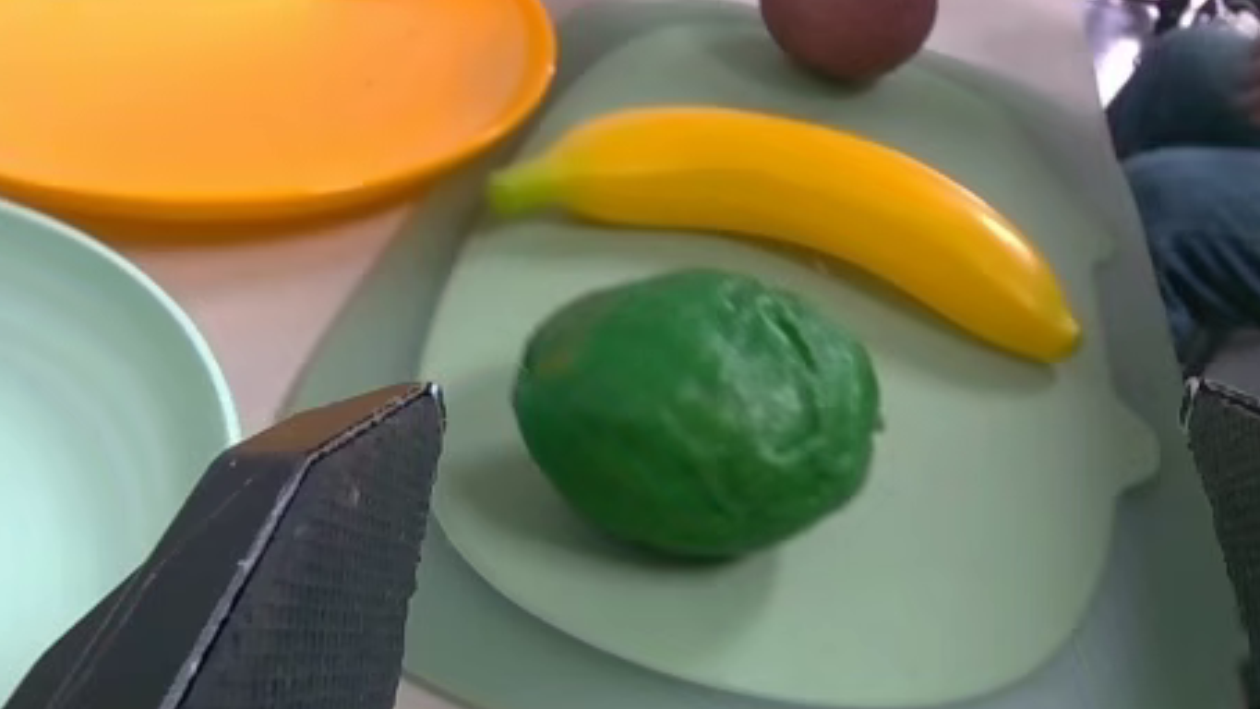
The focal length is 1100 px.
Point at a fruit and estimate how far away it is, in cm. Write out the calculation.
Pixel: (696, 408)
Edge pixels: (516, 415), (876, 415)
Size in the image = 876 - 516 = 360 px
Actual size: about 6.5 cm
Distance = focal length * actual size / size in the image = 1100 * 6.5 / 360 = 19.9 cm
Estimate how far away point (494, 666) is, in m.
0.19
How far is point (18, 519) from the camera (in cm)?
19.2
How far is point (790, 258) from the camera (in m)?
0.30
